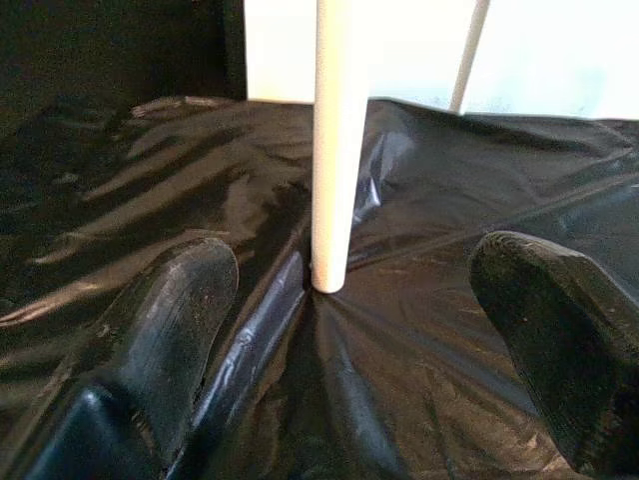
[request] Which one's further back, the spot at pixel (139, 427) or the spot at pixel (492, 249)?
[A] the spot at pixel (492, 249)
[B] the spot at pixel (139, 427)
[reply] [A] the spot at pixel (492, 249)
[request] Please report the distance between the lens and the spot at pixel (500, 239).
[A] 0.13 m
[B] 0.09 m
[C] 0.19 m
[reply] [B] 0.09 m
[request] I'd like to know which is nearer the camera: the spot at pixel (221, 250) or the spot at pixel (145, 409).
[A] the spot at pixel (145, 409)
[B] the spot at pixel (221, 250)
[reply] [A] the spot at pixel (145, 409)
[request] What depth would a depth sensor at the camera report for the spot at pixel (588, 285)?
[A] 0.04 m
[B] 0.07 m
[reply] [B] 0.07 m
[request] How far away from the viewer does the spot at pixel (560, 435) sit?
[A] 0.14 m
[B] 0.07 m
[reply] [B] 0.07 m
